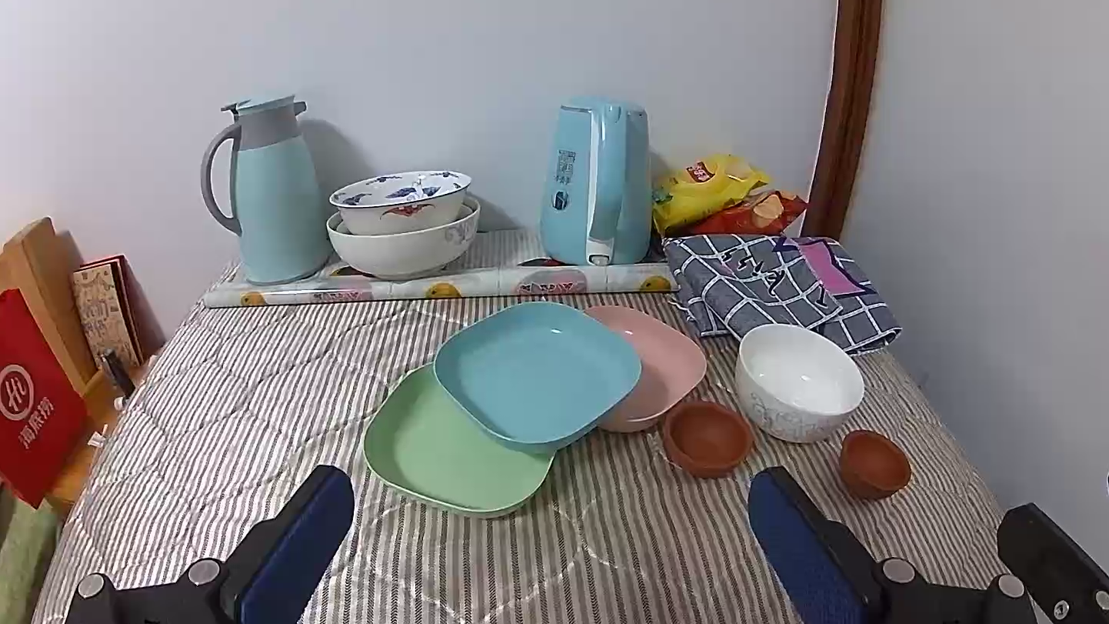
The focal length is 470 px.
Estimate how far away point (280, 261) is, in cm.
53.1
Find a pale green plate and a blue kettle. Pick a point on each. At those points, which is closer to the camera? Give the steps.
Pale green plate: pixel (425, 447), depth ≈ 35.5 cm
Blue kettle: pixel (596, 204), depth ≈ 48.4 cm
Comparison: 35.5 < 48.4
Closer: pale green plate
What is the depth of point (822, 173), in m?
0.69
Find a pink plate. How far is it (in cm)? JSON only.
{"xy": [673, 360], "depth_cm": 43.9}
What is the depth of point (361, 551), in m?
0.28
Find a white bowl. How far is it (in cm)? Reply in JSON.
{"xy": [797, 385], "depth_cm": 40.2}
